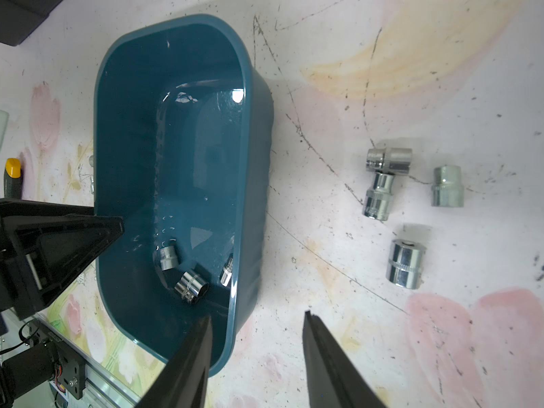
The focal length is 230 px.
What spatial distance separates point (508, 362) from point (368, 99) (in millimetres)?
178

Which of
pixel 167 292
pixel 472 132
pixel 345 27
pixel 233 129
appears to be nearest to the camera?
pixel 472 132

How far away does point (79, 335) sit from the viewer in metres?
0.38

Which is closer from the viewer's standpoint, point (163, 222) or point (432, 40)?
point (432, 40)

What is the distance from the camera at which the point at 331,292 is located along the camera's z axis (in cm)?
19.4

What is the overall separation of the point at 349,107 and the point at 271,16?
0.328 feet

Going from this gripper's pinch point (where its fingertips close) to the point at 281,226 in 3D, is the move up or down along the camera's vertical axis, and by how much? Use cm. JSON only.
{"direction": "up", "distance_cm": 3.0}

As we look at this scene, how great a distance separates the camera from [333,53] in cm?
17.5

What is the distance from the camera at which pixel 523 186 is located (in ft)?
0.47

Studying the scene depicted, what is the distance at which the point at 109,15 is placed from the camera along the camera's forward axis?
0.27m

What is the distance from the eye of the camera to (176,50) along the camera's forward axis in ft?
0.58

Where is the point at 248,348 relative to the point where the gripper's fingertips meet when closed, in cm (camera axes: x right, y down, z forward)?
(-1.7, 8.7, 13.7)

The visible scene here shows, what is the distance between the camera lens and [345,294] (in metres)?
0.19

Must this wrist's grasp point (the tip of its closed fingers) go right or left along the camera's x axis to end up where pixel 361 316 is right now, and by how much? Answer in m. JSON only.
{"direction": "right", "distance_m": 0.076}

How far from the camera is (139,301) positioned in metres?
0.23

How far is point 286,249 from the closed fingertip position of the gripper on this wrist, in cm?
11.2

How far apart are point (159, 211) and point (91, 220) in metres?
0.07

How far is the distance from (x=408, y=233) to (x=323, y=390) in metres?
0.13

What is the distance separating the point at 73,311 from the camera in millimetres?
383

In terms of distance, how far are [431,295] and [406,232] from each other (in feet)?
0.14

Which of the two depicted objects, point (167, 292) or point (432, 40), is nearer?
point (432, 40)

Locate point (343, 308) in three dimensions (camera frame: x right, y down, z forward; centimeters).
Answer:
(5.7, 7.8, 19.1)

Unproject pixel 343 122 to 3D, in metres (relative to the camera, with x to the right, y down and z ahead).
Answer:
(0.053, -0.058, 0.177)

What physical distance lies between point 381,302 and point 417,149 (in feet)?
0.34

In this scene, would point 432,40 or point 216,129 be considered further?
point 216,129

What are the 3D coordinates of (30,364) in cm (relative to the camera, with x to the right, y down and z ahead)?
(-43.0, 26.6, 37.6)

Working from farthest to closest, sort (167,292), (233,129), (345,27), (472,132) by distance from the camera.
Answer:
(167,292)
(233,129)
(345,27)
(472,132)
